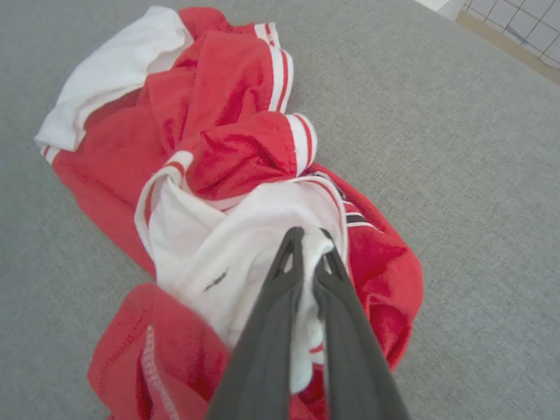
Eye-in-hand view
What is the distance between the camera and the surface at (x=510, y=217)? Approx. 178 mm.
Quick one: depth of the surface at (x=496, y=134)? Approx. 202 mm.
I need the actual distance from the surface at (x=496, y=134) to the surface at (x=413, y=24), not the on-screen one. Approx. 127 mm.
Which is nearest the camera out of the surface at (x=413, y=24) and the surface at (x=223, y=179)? The surface at (x=223, y=179).
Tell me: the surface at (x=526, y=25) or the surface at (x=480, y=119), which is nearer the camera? The surface at (x=480, y=119).
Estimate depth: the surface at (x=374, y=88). Approx. 219 mm.
